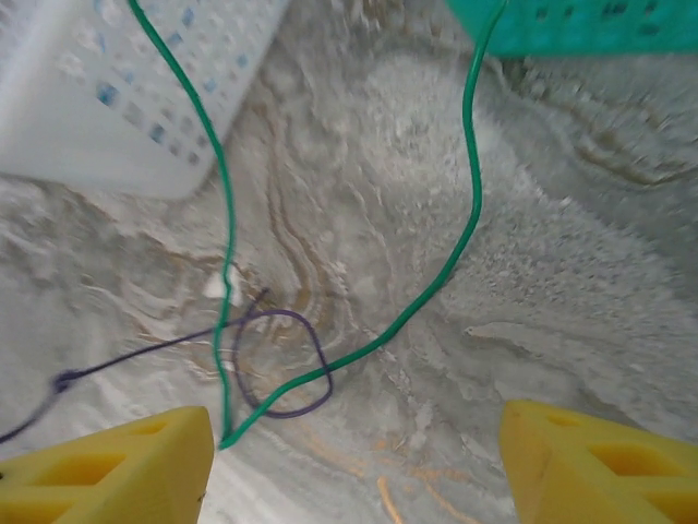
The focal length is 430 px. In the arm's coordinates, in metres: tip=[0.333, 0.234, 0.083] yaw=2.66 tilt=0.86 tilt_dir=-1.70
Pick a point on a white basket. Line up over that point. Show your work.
White basket: at (98, 115)
Going straight down, the gripper lands at: (423, 419)
Gap right in the image ~ -0.077 m
Gap up in the image ~ 0.093 m
Image right, in the arm's axes = (cos(yaw), sin(yaw)) = (cos(2.66), sin(2.66)) = (-0.886, 0.463)
Image up, in the arm's axes = (-sin(yaw), cos(yaw)) = (-0.463, -0.886)
Move = gap right * image right + gap up * image up = -0.077 * (-0.886, 0.463) + 0.093 * (-0.463, -0.886) = (0.025, -0.118) m
Target = tip + move = (0.333, 0.234) + (0.025, -0.118) = (0.358, 0.116) m
Distance to move = sqrt(0.025**2 + (-0.118)**2) = 0.121 m
Lined up already (within 0.02 m)? 0.121 >= 0.02, so no
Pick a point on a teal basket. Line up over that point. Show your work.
Teal basket: at (534, 27)
Going straight down, the gripper lands at: (423, 419)
Gap right in the image ~ 0.056 m
Gap up in the image ~ 0.123 m
Image right, in the arm's axes = (cos(yaw), sin(yaw)) = (cos(2.66), sin(2.66)) = (-0.886, 0.463)
Image up, in the arm's axes = (-sin(yaw), cos(yaw)) = (-0.463, -0.886)
Move = gap right * image right + gap up * image up = 0.056 * (-0.886, 0.463) + 0.123 * (-0.463, -0.886) = (-0.107, -0.083) m
Target = tip + move = (0.333, 0.234) + (-0.107, -0.083) = (0.226, 0.151) m
Distance to move = sqrt((-0.107)**2 + (-0.083)**2) = 0.135 m
Lined up already (within 0.02 m)? 0.135 >= 0.02, so no
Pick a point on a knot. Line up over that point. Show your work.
Knot: at (63, 381)
Going straight down, the gripper lands at: (423, 419)
Gap right in the image ~ -0.186 m
Gap up in the image ~ 0.021 m
Image right, in the arm's axes = (cos(yaw), sin(yaw)) = (cos(2.66), sin(2.66)) = (-0.886, 0.463)
Image up, in the arm's axes = (-sin(yaw), cos(yaw)) = (-0.463, -0.886)
Move = gap right * image right + gap up * image up = -0.186 * (-0.886, 0.463) + 0.021 * (-0.463, -0.886) = (0.155, -0.105) m
Target = tip + move = (0.333, 0.234) + (0.155, -0.105) = (0.488, 0.129) m
Distance to move = sqrt(0.155**2 + (-0.105)**2) = 0.187 m
Lined up already (within 0.02 m)? 0.187 >= 0.02, so no
